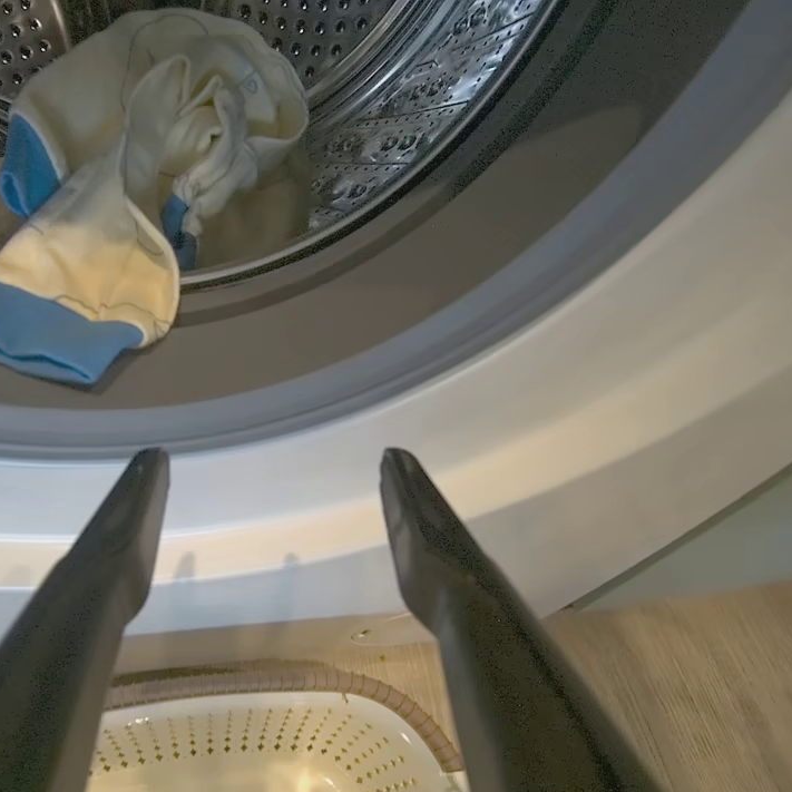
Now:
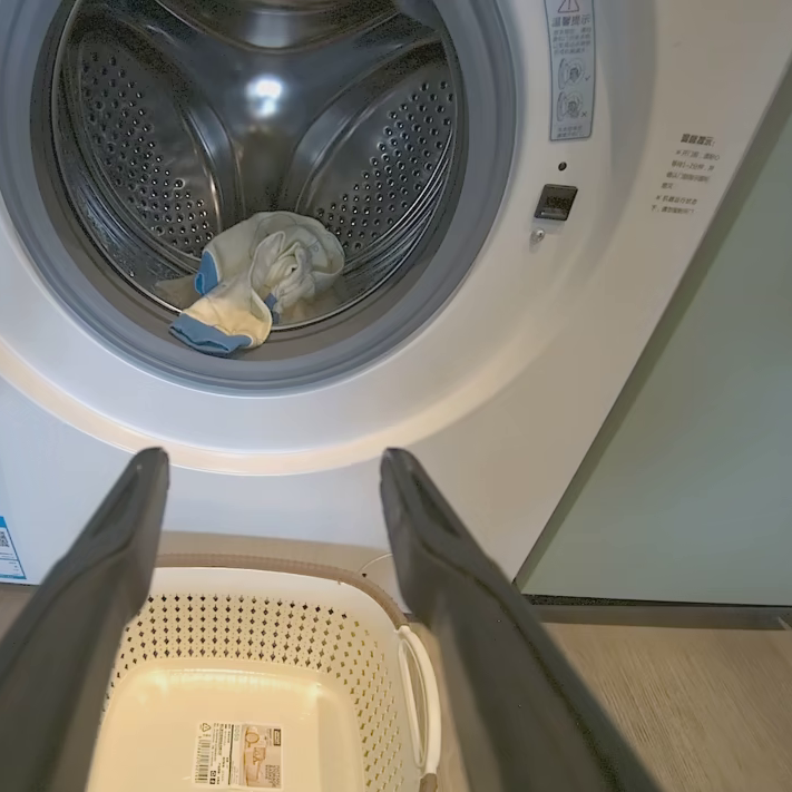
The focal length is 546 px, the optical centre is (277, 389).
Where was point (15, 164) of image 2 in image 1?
out of view
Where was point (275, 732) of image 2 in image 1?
out of view
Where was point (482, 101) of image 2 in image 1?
out of view
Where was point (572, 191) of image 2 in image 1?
out of view
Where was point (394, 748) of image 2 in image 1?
out of view
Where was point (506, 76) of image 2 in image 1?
out of view
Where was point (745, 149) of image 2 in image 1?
out of view
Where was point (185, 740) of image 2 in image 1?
out of view
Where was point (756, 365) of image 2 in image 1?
out of view
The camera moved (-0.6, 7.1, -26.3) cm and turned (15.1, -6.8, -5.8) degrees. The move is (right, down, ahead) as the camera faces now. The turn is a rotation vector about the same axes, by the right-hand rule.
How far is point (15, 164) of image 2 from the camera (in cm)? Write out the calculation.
In image 1: out of view, so can't triangulate
Depth ≈ 34.9 cm
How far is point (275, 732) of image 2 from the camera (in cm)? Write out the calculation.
In image 1: out of view, so can't triangulate
Depth ≈ 52.8 cm
